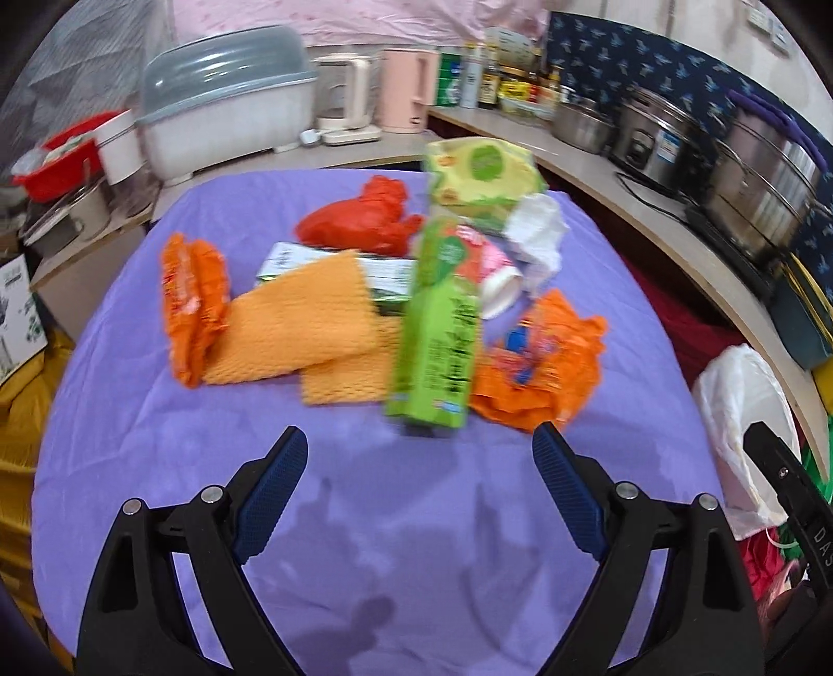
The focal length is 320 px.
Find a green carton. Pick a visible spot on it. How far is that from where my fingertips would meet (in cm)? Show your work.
Where the fingertips would meet: at (417, 421), depth ≈ 13.1 cm
Green carton: at (441, 329), depth ≈ 19.5 cm
Forward = object depth − fingertip depth = 19.5 − 13.1 = 6.4 cm
Right of the fingertips ≈ 1.4 cm
Down from the fingertips ≈ -3.9 cm
Straight-line distance = √(forward² + right² + down²) = √(6.4² + 1.4² + (-3.9)²) = 7.6 cm
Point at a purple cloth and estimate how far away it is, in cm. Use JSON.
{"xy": [412, 555], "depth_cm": 15.4}
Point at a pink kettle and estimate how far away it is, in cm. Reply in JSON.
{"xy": [409, 71], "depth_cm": 57.8}
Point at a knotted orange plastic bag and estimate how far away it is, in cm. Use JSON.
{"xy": [559, 369], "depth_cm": 22.3}
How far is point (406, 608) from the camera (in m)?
0.13
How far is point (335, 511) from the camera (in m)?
0.16
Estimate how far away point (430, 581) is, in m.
0.14
